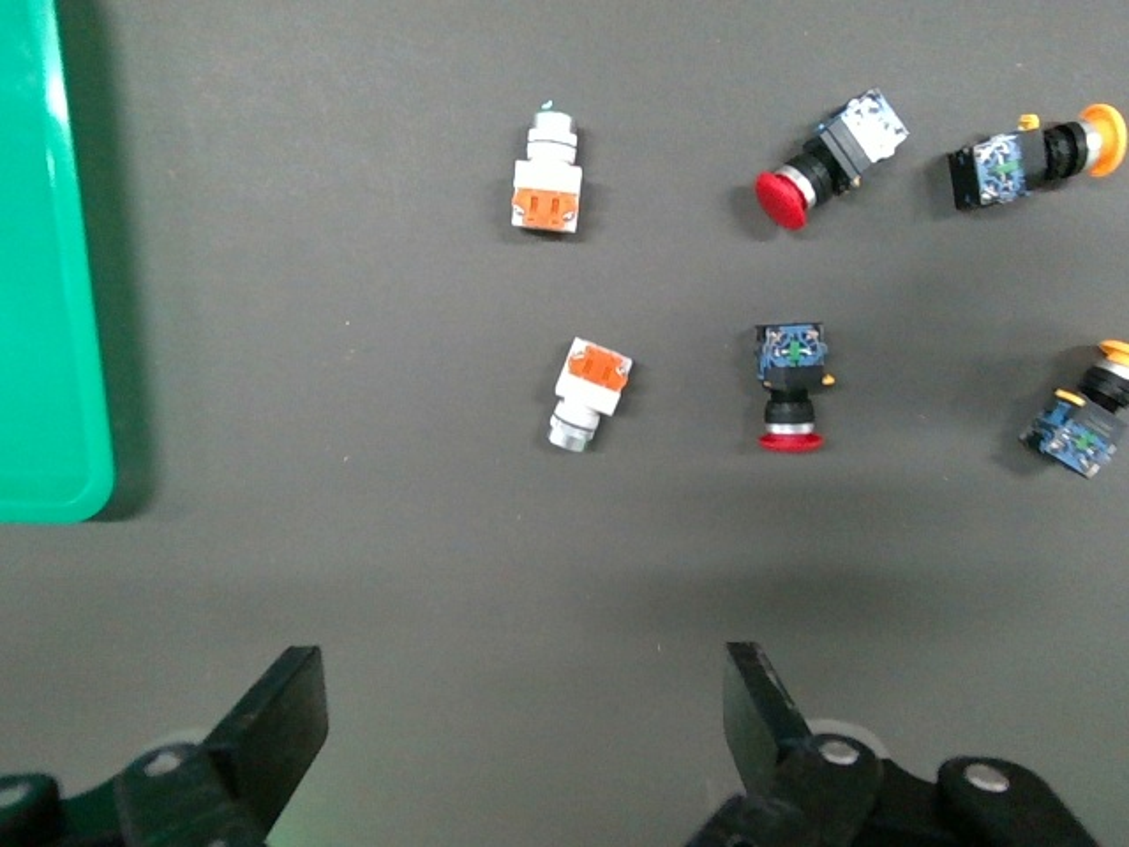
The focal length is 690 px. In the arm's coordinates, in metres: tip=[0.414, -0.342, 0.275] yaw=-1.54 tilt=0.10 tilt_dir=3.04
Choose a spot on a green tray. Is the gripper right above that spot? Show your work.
Green tray: at (57, 459)
Where the gripper would land: (559, 446)
Offset right in the picture ≈ -0.325 m
Offset up in the picture ≈ -0.002 m
Picture right, in the arm's axes = (cos(yaw), sin(yaw)) = (cos(-1.54), sin(-1.54)) = (0.031, -1.000)
Picture up, in the arm's axes = (-sin(yaw), cos(yaw)) = (1.000, 0.031)
Move = offset right * picture right + offset up * picture up = -0.325 * (0.031, -1.000) + (-0.002) * (1.000, 0.031) = (-0.012, 0.325) m
Goal = tip + move = (0.414, -0.342) + (-0.012, 0.325) = (0.402, -0.017) m
Distance to move = sqrt((-0.012)^2 + 0.325^2) = 0.325 m
Lined up (within 0.02 m)? 0.325 >= 0.02, so no
